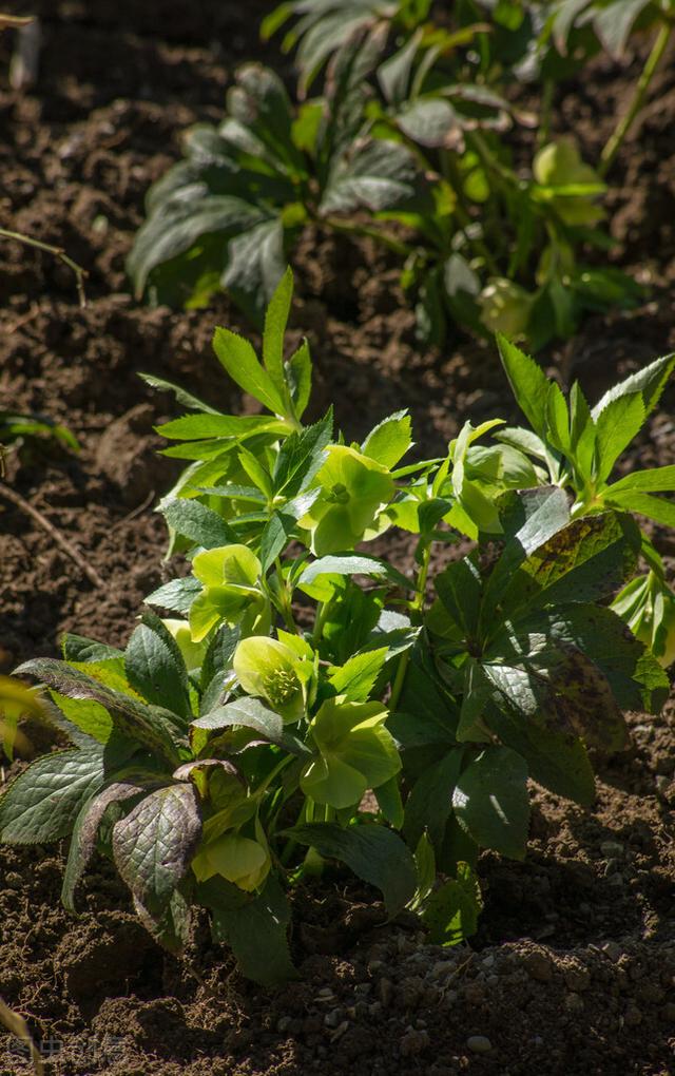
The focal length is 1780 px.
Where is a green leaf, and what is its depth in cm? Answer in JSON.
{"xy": [115, 703], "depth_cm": 93.3}
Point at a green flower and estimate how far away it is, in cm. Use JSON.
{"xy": [349, 752], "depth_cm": 96.5}
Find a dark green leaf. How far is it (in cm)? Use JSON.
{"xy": [158, 844], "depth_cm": 90.1}
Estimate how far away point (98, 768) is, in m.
0.981
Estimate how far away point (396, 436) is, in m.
1.001
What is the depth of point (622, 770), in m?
1.209
